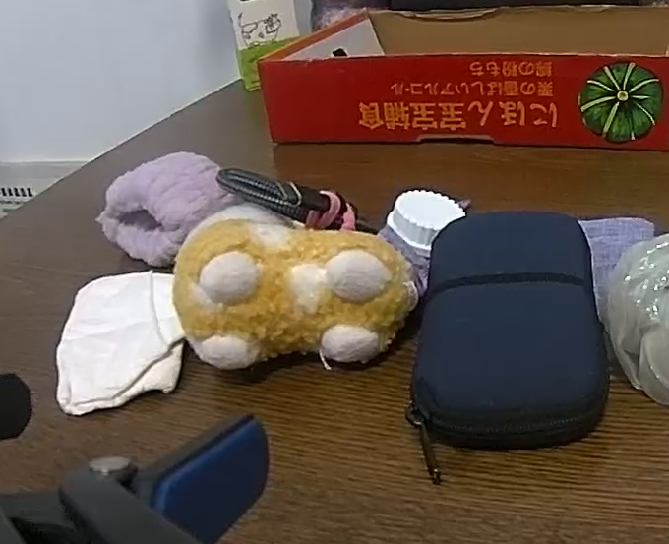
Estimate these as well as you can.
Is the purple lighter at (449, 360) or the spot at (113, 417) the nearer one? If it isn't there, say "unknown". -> unknown
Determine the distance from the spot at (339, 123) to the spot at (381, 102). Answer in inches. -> 1.6 inches
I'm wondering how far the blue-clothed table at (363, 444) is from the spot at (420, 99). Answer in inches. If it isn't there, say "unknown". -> unknown
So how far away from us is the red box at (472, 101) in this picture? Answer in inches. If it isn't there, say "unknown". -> 19.9 inches
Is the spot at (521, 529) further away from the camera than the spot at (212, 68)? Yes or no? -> no
